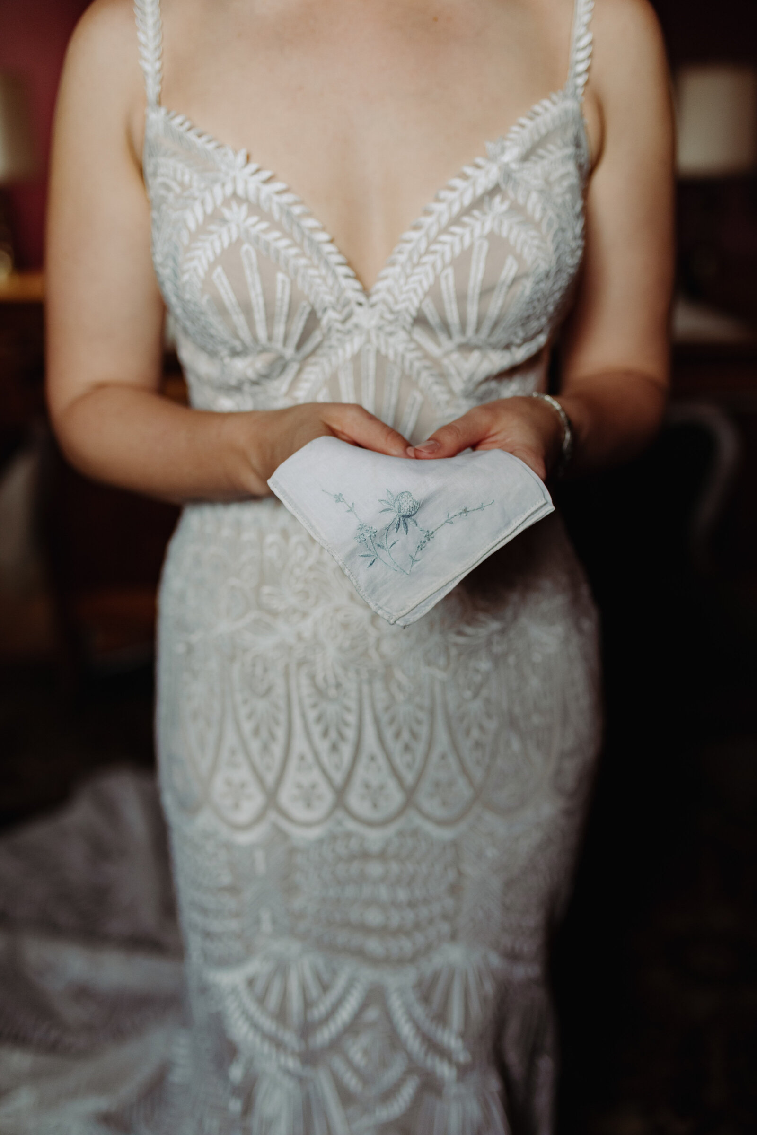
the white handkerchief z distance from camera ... 90.6 cm
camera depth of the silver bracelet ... 104.3 cm
